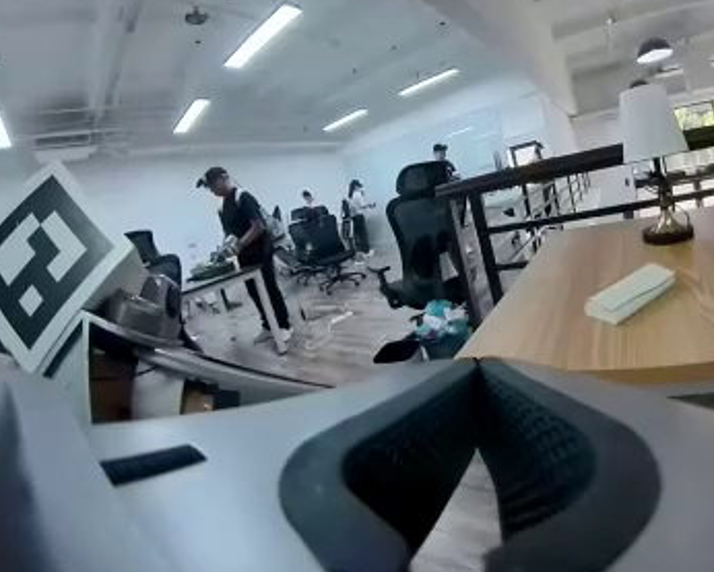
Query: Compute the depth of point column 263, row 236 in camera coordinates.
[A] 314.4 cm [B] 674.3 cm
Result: [A]
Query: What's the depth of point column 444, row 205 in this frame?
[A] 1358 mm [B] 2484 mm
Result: [A]
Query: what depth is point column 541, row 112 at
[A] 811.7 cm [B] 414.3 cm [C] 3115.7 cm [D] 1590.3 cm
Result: [B]
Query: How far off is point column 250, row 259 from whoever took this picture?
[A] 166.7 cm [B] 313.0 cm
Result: [B]
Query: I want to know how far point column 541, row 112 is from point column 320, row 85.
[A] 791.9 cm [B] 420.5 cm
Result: [B]
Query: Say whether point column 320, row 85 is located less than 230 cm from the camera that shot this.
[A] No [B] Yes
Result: [A]
